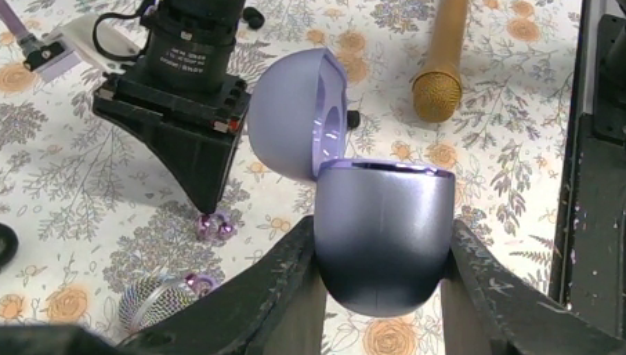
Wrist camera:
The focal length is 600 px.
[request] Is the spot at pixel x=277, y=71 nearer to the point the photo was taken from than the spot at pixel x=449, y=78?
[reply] yes
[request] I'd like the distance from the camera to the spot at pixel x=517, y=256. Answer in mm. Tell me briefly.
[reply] Roughly 490 millimetres.
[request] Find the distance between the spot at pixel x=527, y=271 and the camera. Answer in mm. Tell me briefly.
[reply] 482 millimetres.
